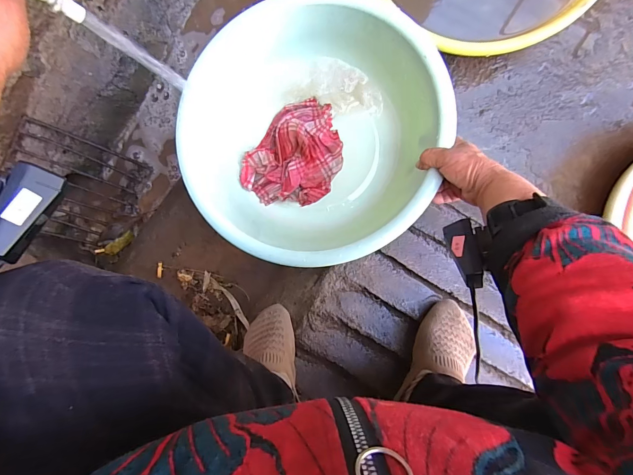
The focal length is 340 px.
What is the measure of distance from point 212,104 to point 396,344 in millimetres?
489

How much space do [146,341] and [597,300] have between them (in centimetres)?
30.1

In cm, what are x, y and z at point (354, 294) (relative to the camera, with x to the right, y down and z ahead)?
(6.2, 9.5, 56.8)

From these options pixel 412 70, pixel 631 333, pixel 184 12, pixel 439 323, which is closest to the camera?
pixel 631 333

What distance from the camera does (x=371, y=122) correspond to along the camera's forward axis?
0.57 m

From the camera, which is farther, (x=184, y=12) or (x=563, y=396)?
(x=184, y=12)

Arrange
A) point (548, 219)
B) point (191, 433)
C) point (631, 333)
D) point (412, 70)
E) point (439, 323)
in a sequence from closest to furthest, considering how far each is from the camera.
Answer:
point (191, 433), point (631, 333), point (548, 219), point (412, 70), point (439, 323)

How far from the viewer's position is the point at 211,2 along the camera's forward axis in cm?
60.8

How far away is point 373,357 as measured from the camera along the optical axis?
560mm

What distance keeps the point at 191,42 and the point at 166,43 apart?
0.157ft

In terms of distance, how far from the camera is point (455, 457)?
147 mm

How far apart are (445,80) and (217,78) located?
336 mm

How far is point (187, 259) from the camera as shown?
628mm

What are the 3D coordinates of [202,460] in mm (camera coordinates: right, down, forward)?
(-52, 100, 151)

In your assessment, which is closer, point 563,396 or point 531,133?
point 563,396

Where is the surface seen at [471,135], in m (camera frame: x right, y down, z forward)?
(0.258, -0.173, 0.574)

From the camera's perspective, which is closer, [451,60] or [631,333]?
[631,333]

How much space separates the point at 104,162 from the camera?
637 millimetres

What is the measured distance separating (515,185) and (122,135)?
0.68 m

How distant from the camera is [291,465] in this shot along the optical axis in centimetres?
14.9

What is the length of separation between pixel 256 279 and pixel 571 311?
480mm

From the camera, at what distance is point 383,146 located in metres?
0.56

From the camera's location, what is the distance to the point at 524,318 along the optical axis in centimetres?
26.6
